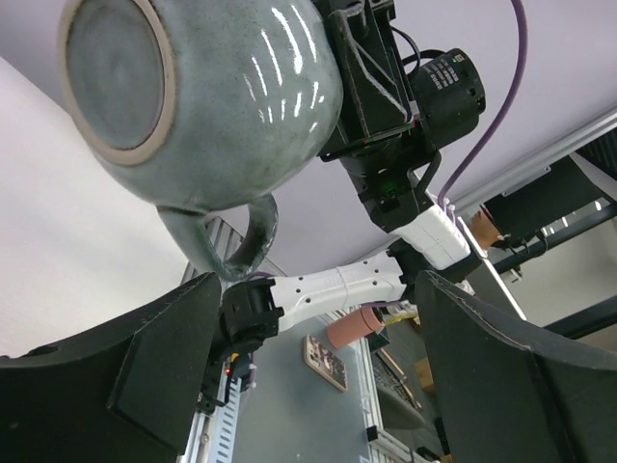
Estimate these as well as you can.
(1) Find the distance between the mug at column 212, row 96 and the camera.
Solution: The mug at column 212, row 96 sits about 10.5 centimetres away.
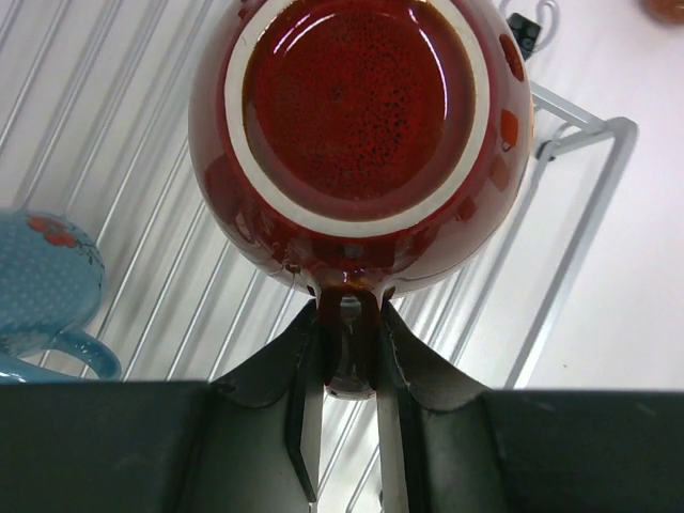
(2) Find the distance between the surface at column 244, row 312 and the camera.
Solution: The surface at column 244, row 312 sits about 30.2 centimetres away.
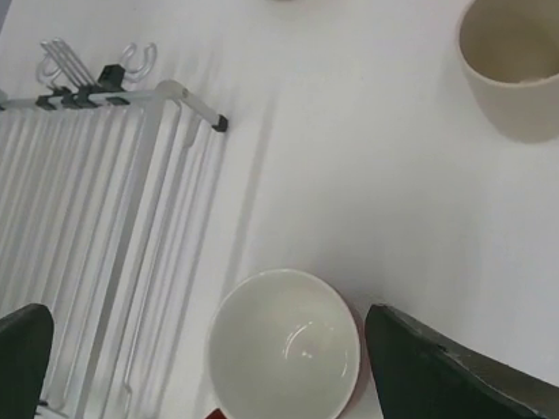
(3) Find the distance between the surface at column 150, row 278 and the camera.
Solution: The surface at column 150, row 278 sits about 50.4 centimetres away.
